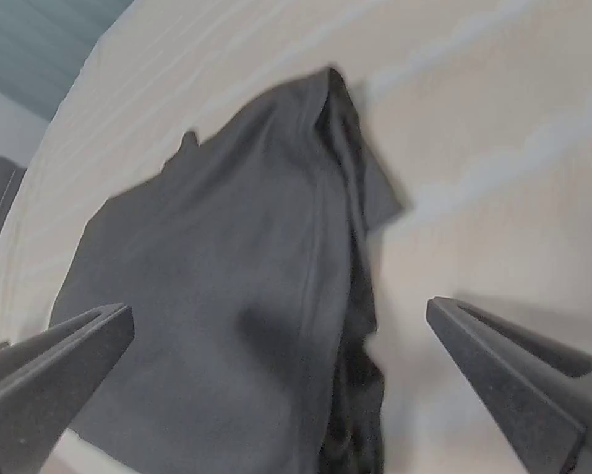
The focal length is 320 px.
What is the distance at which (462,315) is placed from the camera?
0.285 ft

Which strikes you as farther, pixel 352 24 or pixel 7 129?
pixel 7 129

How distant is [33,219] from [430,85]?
2.505ft

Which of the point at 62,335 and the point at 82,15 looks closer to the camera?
the point at 62,335

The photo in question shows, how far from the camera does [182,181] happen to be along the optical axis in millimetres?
221

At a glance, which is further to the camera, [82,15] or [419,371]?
[82,15]

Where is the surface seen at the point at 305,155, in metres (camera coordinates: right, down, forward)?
(0.005, -0.041, 0.158)

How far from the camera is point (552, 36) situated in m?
0.104

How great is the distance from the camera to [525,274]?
0.100 m

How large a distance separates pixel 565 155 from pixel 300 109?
12.3cm

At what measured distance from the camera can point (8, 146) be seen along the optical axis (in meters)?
1.777

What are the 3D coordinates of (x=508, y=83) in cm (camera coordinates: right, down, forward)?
(9.6, -6.1, 11.6)

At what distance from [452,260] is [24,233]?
811 millimetres

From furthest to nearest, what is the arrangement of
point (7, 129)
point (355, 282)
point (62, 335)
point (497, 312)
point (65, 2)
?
point (7, 129), point (65, 2), point (355, 282), point (497, 312), point (62, 335)

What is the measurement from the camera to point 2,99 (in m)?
1.702

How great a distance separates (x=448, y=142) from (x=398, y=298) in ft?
0.226

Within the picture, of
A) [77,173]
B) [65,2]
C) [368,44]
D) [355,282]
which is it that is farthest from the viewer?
[65,2]

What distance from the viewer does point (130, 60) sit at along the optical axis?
54.4 cm

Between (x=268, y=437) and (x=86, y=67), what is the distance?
56.13 inches

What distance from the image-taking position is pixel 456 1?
13.9cm

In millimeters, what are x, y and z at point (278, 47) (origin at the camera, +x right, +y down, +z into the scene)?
(-13, -151, 228)

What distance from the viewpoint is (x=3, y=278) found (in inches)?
23.41

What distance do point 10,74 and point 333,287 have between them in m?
2.665
